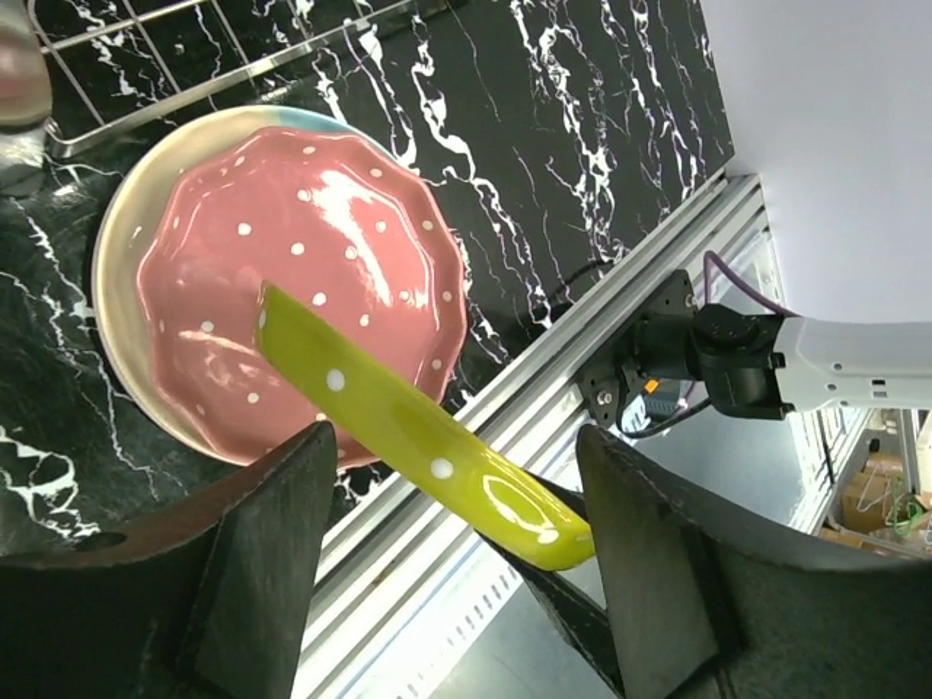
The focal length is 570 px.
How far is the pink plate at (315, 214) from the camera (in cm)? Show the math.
Physical size: about 18.5 cm
Edge pixels: (149, 331), (449, 231)
Size in pixels = sqrt((449 - 149)^2 + (331 - 231)^2) = 316 px
Depth = focal length * physical size / size in pixels = 570 * 18.5 / 316 = 33.4 cm
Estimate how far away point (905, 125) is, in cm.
58.0
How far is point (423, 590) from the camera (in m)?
0.432
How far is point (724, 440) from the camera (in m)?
0.709
